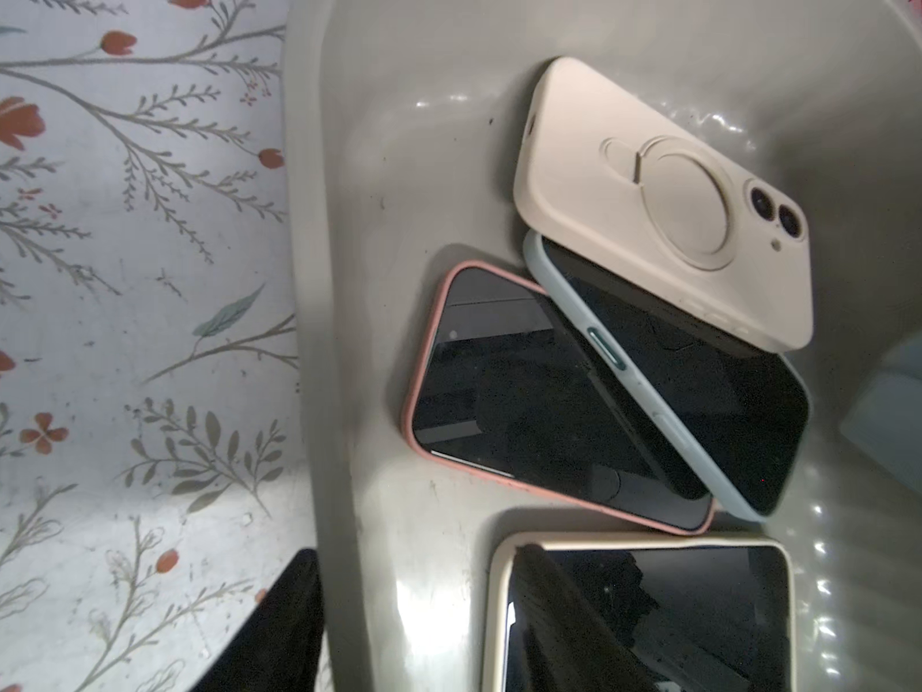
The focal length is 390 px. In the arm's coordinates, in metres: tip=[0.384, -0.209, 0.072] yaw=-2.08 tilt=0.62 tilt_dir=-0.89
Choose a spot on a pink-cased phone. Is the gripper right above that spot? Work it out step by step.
Pink-cased phone: pixel (533, 286)
Spot straight below the gripper: (381, 506)
Error right in the image: about 0.057 m
Error up in the image: about 0.076 m
Image right, in the arm's axes = (cos(yaw), sin(yaw)) = (cos(-2.08), sin(-2.08)) = (-0.487, -0.873)
Image up, in the arm's axes = (-sin(yaw), cos(yaw)) = (0.873, -0.487)
Move = error right * image right + error up * image up = 0.057 * (-0.487, -0.873) + 0.076 * (0.873, -0.487) = (0.039, -0.087) m
Target = tip + move = (0.384, -0.209) + (0.039, -0.087) = (0.423, -0.296) m
Distance to move = sqrt(0.039^2 + (-0.087)^2) = 0.095 m
Lined up (within 0.02 m)? 0.095 >= 0.02, so no
